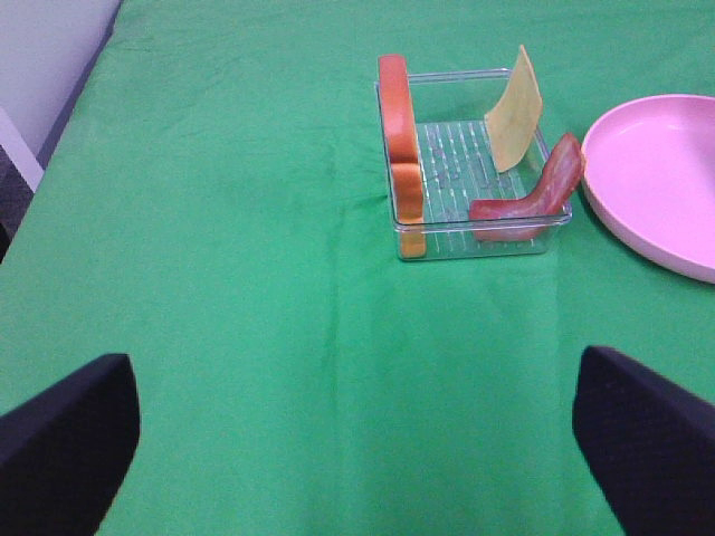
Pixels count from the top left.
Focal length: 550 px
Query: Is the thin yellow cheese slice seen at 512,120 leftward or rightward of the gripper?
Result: right
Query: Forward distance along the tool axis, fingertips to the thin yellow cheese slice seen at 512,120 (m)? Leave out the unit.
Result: 0.398
